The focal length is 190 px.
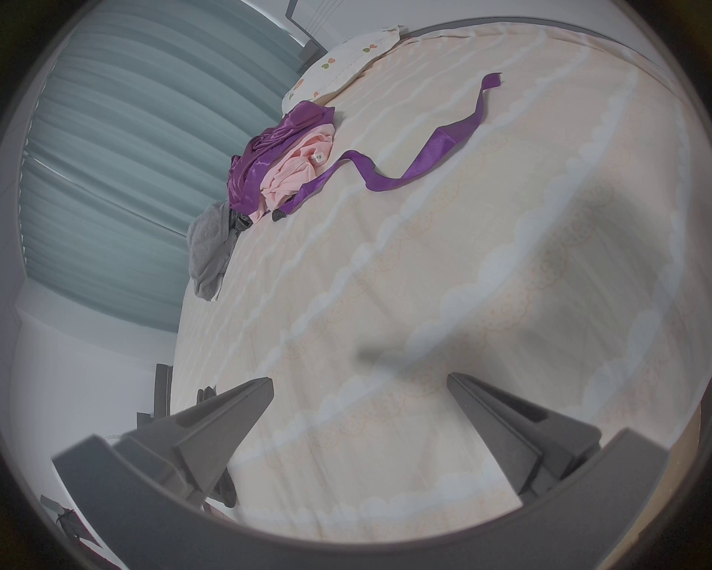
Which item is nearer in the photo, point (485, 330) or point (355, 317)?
point (485, 330)

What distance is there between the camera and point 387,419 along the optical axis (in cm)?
9.6

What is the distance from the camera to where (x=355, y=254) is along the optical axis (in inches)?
6.06

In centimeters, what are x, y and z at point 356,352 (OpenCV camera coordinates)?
(0.1, 4.5, 12.5)

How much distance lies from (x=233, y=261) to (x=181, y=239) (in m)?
1.585

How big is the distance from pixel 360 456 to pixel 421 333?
0.087 meters

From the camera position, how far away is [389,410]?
0.098 metres

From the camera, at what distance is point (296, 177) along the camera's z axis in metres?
0.238

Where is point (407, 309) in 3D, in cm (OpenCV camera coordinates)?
(3.1, 1.4, 11.2)

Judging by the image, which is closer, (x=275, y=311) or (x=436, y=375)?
(x=436, y=375)

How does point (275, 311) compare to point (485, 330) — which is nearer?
point (485, 330)

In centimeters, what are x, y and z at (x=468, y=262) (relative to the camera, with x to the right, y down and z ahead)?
(6.2, -1.2, 9.6)

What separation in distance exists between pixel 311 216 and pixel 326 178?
52 mm

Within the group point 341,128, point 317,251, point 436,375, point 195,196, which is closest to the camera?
point 436,375

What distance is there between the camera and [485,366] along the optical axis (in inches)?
3.02

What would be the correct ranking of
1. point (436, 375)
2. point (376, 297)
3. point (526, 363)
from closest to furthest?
point (526, 363)
point (436, 375)
point (376, 297)

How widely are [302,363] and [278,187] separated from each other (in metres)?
0.248

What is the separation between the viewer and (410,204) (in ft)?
0.436

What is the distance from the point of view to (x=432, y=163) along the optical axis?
12.2 cm

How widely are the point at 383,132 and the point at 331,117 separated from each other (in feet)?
0.529

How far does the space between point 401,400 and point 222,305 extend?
40.7cm

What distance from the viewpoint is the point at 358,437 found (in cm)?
10.2

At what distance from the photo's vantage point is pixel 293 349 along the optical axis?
0.167m
